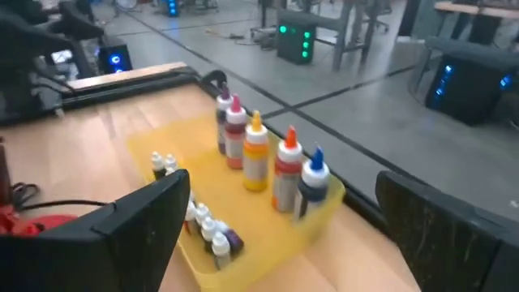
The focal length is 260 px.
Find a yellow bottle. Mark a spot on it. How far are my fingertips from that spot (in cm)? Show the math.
Where the fingertips would meet: at (283, 191), depth ≈ 10.9 cm
Yellow bottle: at (256, 134), depth ≈ 33.3 cm
Ahead = object depth − fingertip depth = 33.3 − 10.9 = 22.4 cm
Right of the fingertips ≈ -1.3 cm
Down from the fingertips ≈ -3.4 cm
Total distance = √(ahead² + right² + down²) = √(22.4² + (-1.3)² + (-3.4)²) = 22.7 cm
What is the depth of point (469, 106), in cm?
219.3
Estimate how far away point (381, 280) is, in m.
0.277
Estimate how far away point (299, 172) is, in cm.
31.5
